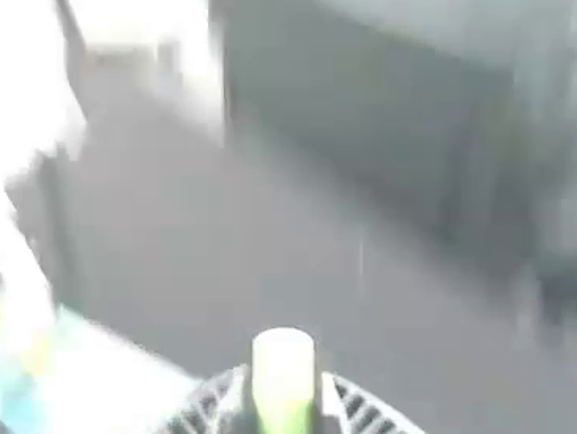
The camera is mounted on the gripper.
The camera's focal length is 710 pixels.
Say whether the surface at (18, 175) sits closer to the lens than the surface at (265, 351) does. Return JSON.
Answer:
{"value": false}
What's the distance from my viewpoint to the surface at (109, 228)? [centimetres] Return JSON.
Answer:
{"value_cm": 49.9}
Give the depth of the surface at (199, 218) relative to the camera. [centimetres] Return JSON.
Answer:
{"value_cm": 51.9}
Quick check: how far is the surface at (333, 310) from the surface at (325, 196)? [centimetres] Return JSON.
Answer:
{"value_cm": 11.9}
